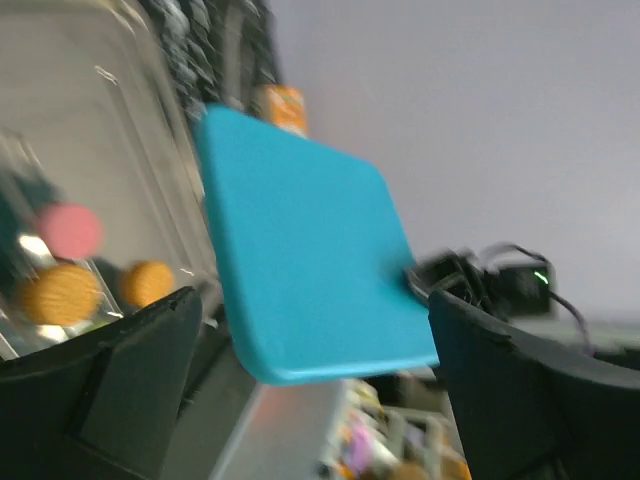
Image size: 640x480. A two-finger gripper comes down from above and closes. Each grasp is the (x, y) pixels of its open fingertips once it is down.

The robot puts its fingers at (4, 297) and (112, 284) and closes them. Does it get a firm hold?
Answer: Yes

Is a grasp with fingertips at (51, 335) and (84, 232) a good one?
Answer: No

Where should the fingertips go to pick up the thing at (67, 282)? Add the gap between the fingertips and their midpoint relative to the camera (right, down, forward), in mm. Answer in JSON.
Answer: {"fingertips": [[11, 275], [112, 286]], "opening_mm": 82, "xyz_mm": [-198, 30, 302]}

